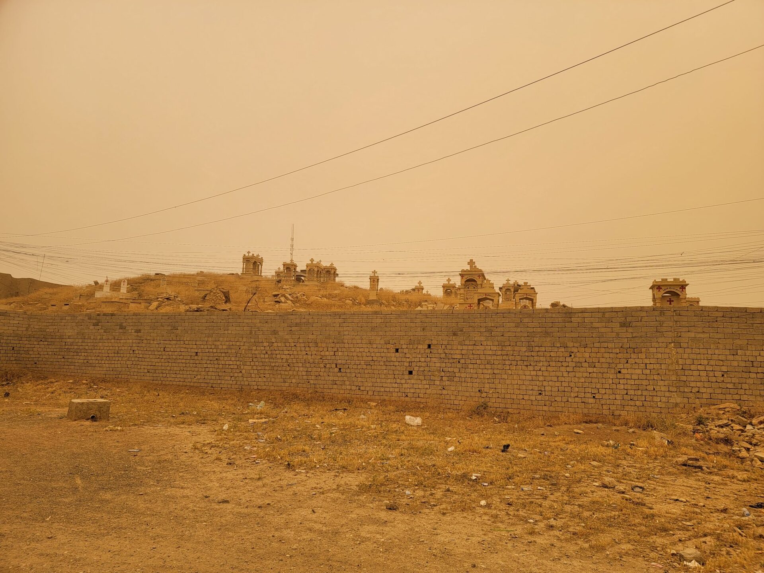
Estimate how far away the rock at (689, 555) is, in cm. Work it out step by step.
Endpoints: (677, 553), (704, 558)
Actual size ≈ 26.2 cm
Size in the image = √((704 - 677)² + (558 - 553)²) = 27 px
Focal length ≈ 400 px
Distance from the camera = focal length · actual size / size in the image = 400 · 26.2 / 27 = 388.1 cm
